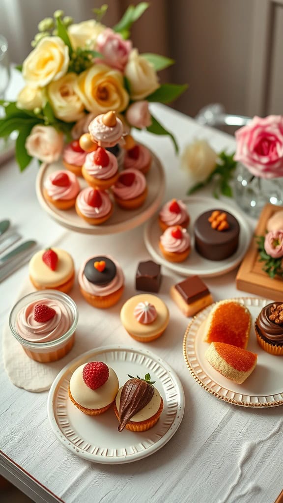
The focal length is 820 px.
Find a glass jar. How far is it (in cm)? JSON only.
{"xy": [51, 342], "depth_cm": 106.0}
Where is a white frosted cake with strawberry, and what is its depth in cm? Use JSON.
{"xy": [93, 388], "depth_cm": 101.7}
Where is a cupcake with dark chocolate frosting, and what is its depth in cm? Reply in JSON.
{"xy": [138, 405], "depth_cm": 100.0}
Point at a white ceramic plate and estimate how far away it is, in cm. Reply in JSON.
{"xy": [105, 425], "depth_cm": 103.4}
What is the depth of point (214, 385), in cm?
105.9
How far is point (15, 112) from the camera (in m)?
1.264
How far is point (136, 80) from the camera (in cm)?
122.9
